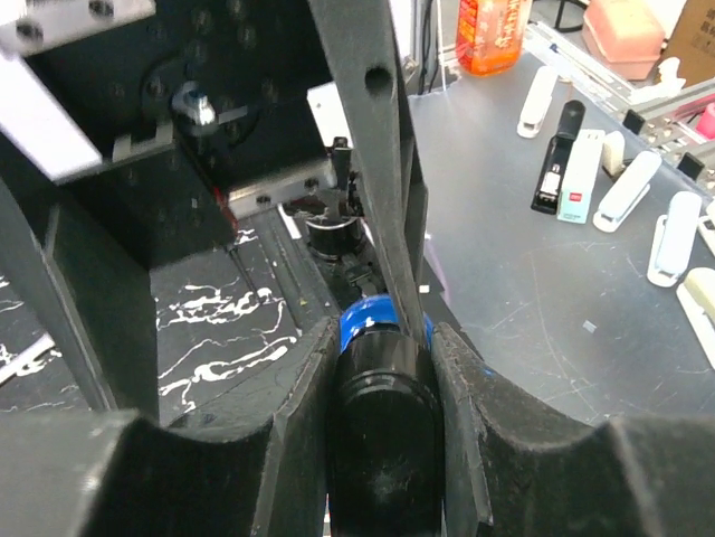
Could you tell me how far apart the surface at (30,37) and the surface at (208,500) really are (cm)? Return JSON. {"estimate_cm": 13.7}
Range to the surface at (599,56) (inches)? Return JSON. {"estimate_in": 82.7}
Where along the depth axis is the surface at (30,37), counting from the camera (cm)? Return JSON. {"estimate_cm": 13.3}
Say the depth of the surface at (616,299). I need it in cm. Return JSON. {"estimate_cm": 50.5}
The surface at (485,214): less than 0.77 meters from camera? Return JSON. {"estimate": true}
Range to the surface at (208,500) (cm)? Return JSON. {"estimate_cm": 5.2}
